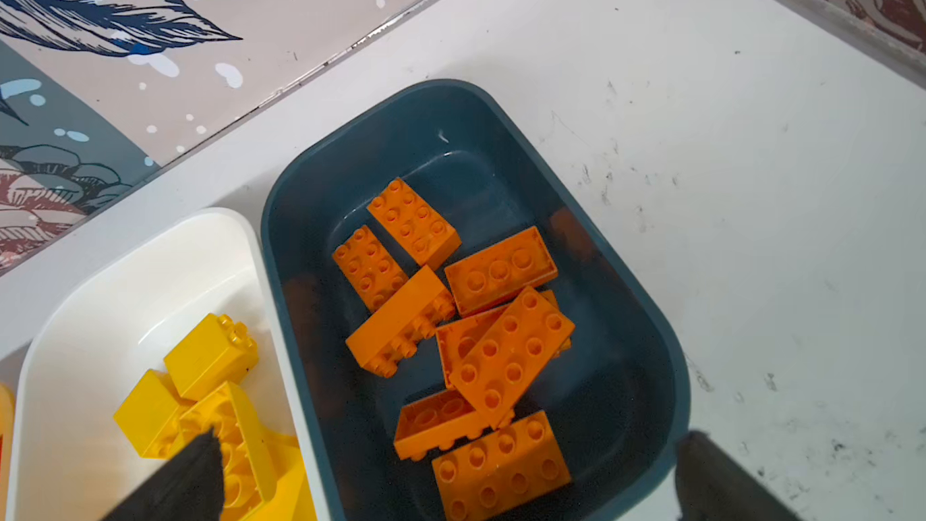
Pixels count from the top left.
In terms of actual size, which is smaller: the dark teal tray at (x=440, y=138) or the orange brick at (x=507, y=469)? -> orange brick
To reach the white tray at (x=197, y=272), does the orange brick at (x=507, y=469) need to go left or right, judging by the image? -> left
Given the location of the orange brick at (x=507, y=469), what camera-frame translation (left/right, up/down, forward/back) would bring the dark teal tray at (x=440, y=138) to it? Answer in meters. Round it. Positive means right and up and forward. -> (0.03, -0.16, -0.11)
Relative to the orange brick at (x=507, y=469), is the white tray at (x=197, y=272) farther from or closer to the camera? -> farther
